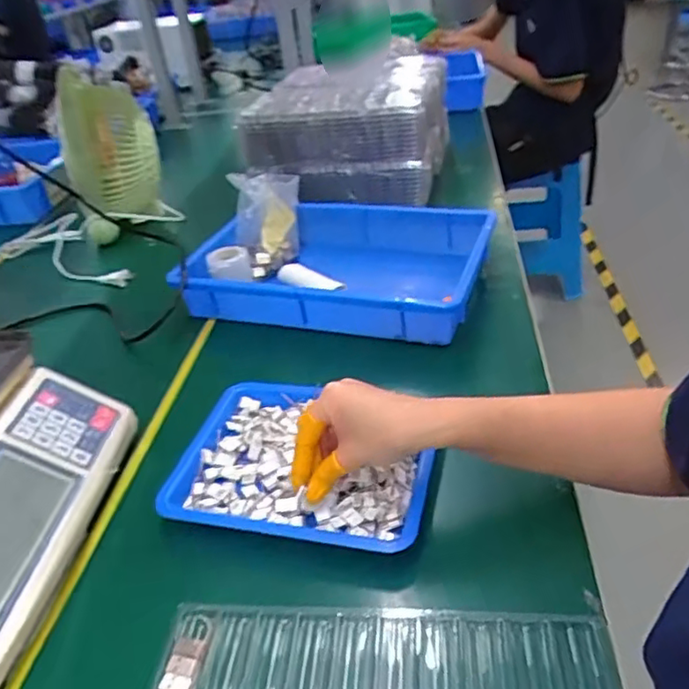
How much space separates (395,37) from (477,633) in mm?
1853

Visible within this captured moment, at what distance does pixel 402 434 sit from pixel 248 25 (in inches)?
79.05

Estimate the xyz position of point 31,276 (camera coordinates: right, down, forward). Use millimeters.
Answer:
(-463, -101, 918)

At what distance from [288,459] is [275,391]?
0.255 feet

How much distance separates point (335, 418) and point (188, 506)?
0.155 meters

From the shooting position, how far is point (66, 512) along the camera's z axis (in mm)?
500

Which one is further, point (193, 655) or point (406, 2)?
point (406, 2)

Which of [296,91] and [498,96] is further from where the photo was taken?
[498,96]

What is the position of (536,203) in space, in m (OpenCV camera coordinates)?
(0.656, -0.481, 2.126)

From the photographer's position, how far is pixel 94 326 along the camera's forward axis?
0.845m

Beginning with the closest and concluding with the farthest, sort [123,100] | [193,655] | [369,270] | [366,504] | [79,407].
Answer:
[193,655]
[366,504]
[79,407]
[369,270]
[123,100]

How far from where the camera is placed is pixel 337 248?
902mm

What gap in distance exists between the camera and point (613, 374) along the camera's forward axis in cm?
208.4

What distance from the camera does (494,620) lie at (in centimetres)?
41.4

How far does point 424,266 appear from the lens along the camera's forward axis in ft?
2.733

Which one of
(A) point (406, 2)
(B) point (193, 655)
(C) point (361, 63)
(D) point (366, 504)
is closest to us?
(B) point (193, 655)

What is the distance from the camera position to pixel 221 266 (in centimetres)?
79.0

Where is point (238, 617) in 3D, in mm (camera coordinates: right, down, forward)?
(-75, 193, 439)

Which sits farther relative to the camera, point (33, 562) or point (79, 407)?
point (79, 407)

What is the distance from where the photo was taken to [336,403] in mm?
468

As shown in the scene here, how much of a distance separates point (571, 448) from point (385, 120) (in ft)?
2.105

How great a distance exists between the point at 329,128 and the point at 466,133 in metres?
0.543

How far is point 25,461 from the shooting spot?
508 millimetres
